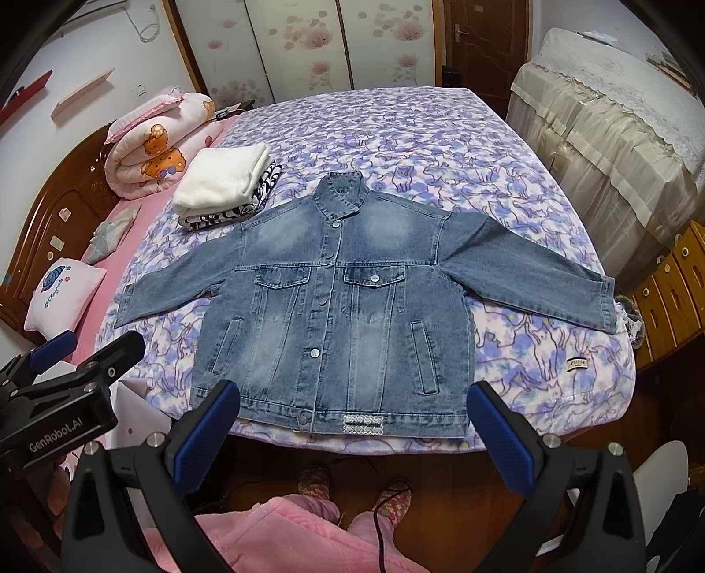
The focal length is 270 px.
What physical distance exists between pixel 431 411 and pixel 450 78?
267.3 cm

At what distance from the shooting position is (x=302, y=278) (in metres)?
0.549

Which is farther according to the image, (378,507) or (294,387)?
(378,507)

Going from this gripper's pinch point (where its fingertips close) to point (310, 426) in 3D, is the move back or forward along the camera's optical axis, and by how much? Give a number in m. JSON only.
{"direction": "forward", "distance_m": 0.261}

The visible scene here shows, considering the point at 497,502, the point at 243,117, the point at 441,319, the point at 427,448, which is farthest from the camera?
the point at 243,117

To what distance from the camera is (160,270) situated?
0.637 meters

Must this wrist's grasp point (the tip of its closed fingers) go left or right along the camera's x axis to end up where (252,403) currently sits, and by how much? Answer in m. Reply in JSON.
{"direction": "left", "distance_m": 0.178}

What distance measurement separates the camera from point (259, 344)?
0.491 m

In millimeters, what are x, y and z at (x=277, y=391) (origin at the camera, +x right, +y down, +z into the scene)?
(-129, 154, 434)

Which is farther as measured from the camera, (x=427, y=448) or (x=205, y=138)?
(x=205, y=138)

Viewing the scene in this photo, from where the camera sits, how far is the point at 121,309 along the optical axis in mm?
589

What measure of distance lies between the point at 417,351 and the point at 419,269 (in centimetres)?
16.8

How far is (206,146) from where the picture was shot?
1.133m

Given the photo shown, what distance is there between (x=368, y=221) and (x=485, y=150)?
53.1 cm

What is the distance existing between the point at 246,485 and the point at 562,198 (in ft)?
4.916

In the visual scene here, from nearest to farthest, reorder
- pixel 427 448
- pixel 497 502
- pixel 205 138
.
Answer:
1. pixel 427 448
2. pixel 497 502
3. pixel 205 138

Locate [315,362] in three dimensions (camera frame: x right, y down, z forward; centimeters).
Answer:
(-6.5, 10.5, 45.2)

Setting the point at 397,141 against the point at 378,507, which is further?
the point at 397,141

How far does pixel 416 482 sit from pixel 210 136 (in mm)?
1875

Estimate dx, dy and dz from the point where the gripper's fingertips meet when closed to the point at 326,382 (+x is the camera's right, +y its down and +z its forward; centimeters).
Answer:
(-4.6, 9.7, 30.3)

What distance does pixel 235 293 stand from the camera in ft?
1.816

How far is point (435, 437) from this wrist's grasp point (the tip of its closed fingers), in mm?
319

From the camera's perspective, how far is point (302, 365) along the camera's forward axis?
1.490ft

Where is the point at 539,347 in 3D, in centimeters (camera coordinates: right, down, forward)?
(33.9, 8.3, 40.2)

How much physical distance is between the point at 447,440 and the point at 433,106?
1.297 meters

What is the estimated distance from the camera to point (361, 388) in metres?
0.421

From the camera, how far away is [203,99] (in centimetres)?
101.0
